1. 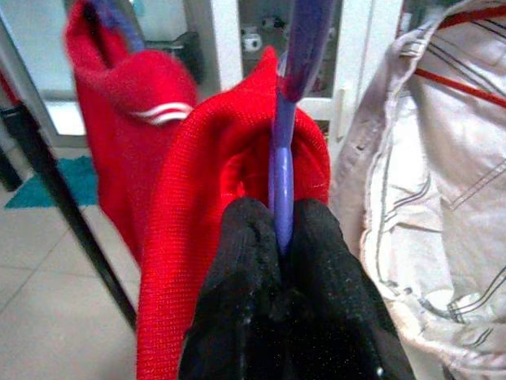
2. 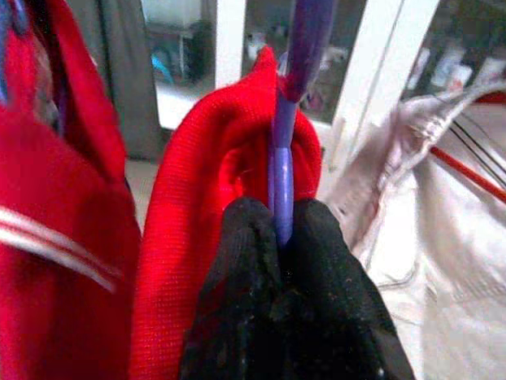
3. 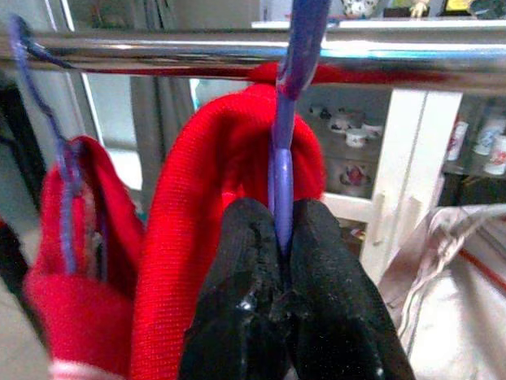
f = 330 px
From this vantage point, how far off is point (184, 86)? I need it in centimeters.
105.3 centimetres
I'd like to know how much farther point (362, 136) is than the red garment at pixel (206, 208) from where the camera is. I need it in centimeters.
64.6 centimetres
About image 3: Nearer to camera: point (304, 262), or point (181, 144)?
Point (304, 262)
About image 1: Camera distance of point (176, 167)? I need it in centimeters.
10.4 centimetres
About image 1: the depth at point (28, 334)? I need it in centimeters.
85.8 centimetres
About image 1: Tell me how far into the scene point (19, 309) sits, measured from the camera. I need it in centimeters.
91.1 centimetres
